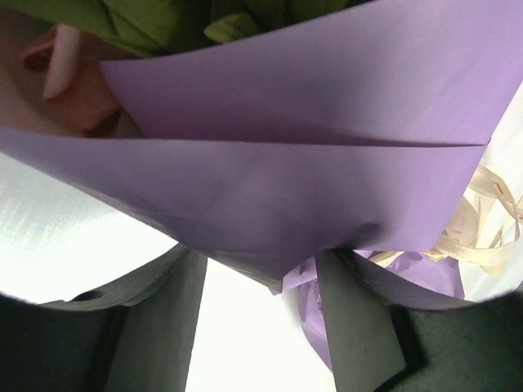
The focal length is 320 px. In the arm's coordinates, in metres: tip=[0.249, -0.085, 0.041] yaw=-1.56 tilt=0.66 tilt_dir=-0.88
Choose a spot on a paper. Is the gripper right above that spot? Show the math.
Paper: pixel (310, 122)
Where the gripper would land: (230, 205)
Offset right in the image ≈ -0.005 m (measured in the arm's xy plane; from this camera angle, the point appears right of the landing spot)
Offset up in the image ≈ 0.061 m
Image right, in the arm's axes = (cos(yaw), sin(yaw)) = (cos(-1.56), sin(-1.56)) = (0.011, -1.000)
Image up, in the arm's axes = (-sin(yaw), cos(yaw)) = (1.000, 0.011)
Move = offset right × image right + offset up × image up = -0.005 × (0.011, -1.000) + 0.061 × (1.000, 0.011) = (0.061, 0.006) m
Goal = tip + move = (0.249, -0.085) + (0.061, 0.006) = (0.310, -0.079) m
Length of the move = √(0.061² + 0.006²) = 0.061 m
Lined up (within 0.02 m)? 0.061 ≥ 0.02, so no
